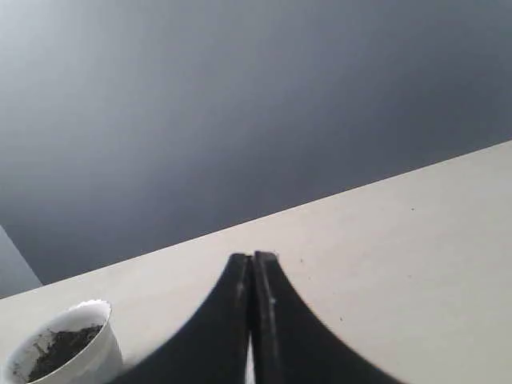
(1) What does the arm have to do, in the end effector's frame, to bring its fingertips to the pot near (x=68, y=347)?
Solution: Left by 21.4 cm, down by 27.7 cm, forward by 26.7 cm
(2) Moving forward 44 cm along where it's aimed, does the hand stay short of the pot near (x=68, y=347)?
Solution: No
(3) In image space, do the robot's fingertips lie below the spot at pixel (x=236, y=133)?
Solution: Yes
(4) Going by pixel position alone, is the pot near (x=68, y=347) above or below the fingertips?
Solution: Below
